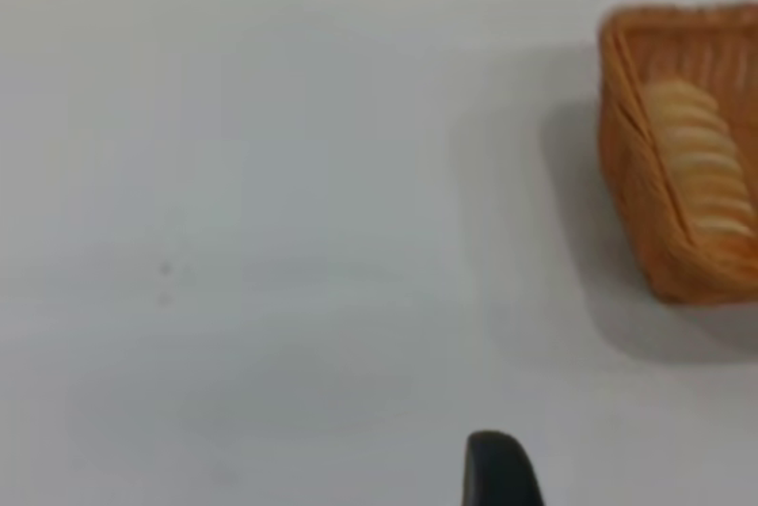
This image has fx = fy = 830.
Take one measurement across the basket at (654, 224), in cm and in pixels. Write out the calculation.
Actual size ≈ 17.9 cm
Edges: (679, 6), (679, 303)
Apparent size = 303 - 6 = 297 px
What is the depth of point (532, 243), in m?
0.523
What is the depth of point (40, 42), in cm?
58.1
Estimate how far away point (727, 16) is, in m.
0.505
